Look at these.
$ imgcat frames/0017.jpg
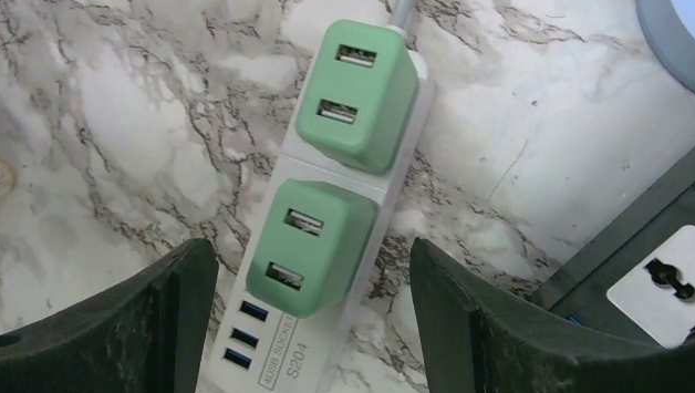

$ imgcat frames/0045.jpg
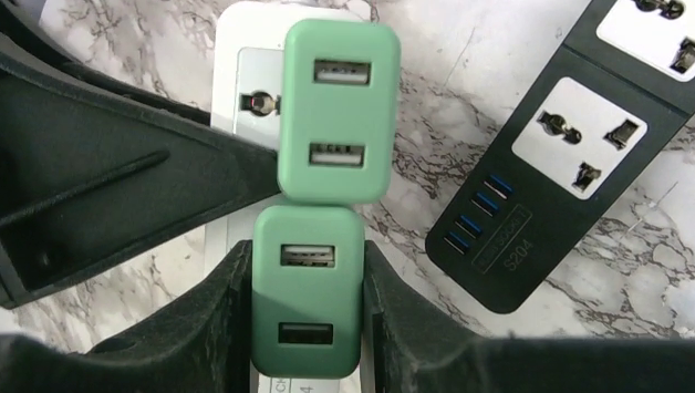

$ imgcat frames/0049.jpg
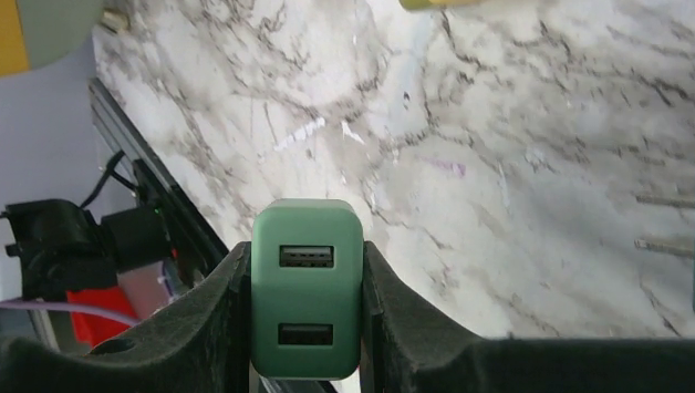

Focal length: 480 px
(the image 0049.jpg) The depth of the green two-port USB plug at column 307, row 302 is 0.109m.
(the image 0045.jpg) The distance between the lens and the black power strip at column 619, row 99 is 0.169m.
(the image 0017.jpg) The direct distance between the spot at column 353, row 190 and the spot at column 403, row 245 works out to 0.045m.
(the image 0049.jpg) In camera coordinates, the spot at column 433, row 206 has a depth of 0.209m.
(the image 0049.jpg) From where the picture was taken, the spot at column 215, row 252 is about 0.438m away.
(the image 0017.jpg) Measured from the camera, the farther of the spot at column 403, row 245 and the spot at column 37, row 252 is the spot at column 37, row 252.
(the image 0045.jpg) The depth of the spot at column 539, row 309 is 0.227m.
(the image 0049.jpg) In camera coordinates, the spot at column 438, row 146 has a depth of 0.198m.
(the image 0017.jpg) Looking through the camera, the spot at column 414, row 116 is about 0.188m away.
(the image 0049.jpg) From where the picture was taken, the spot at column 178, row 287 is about 0.534m away.
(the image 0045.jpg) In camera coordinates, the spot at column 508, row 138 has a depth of 0.192m.
